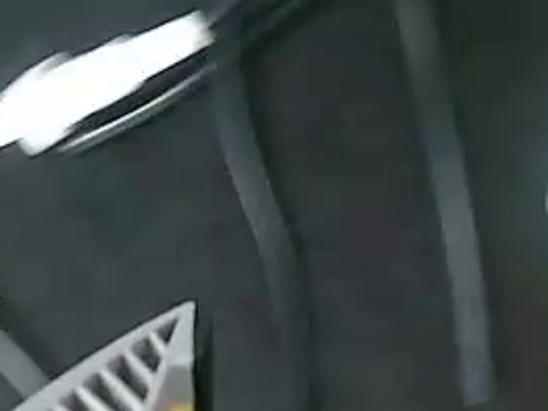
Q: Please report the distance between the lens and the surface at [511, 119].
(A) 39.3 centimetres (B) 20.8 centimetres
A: B
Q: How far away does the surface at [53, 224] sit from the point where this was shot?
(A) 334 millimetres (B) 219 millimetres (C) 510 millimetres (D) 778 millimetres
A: B
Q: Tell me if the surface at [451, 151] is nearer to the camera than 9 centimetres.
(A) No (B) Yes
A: A
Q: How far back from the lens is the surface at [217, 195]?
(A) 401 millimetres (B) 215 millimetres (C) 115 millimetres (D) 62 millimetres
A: B
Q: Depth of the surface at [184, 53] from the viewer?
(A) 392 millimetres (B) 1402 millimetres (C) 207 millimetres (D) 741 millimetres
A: C
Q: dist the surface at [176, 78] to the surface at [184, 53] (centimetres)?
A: 0.8 centimetres
